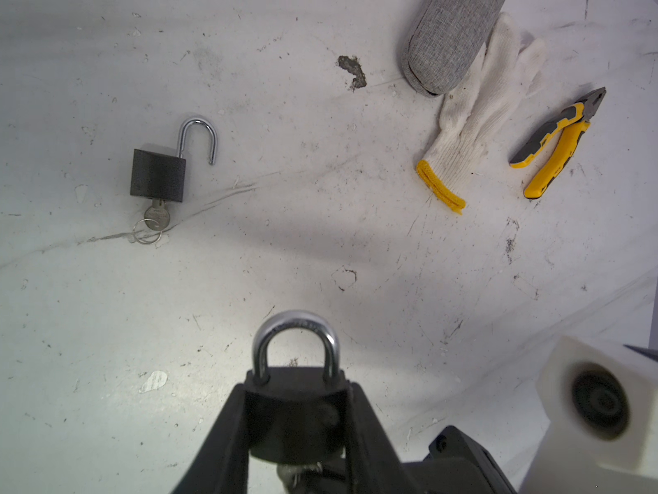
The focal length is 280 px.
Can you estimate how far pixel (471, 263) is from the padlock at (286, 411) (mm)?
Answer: 288
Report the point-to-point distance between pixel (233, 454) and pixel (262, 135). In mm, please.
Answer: 196
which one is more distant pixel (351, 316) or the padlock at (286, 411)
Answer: pixel (351, 316)
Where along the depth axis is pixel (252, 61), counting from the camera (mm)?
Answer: 206
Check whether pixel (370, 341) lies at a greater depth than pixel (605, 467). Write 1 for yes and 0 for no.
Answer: 1
